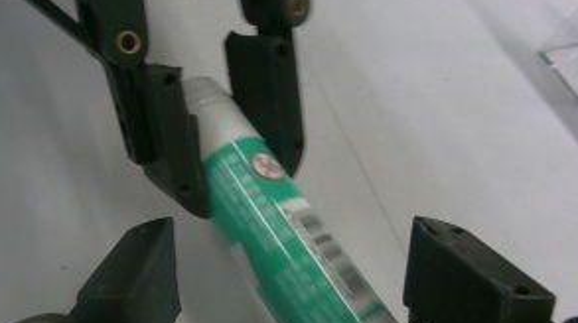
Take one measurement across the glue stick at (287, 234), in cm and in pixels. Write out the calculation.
Physical size ≈ 2.3 cm
Edge pixels: (241, 264), (317, 215)
Apparent size = √((317 - 241)² + (264 - 215)²) = 90 px
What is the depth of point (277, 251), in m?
0.103
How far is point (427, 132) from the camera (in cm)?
20.8
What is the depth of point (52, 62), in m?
0.180
